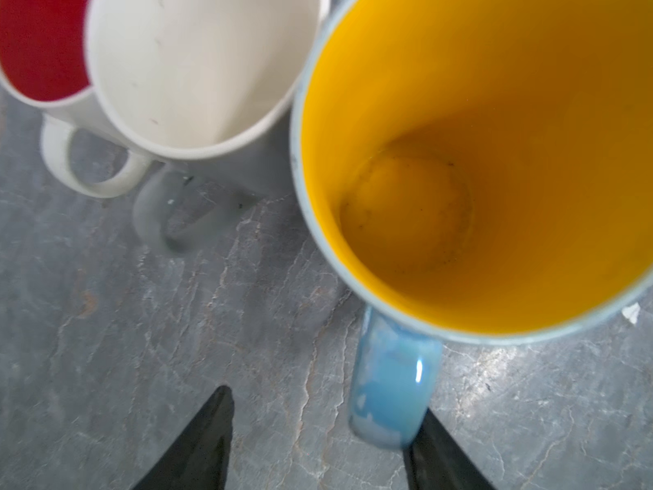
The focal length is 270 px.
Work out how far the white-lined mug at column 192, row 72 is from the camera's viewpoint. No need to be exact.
0.11m.

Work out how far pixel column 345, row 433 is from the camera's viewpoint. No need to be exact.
0.17m.

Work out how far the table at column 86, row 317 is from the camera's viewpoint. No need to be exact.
0.20m.

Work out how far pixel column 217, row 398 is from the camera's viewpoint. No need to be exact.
0.08m.

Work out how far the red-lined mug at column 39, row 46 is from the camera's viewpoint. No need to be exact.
0.13m.

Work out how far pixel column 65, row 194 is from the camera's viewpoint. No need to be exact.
0.21m.

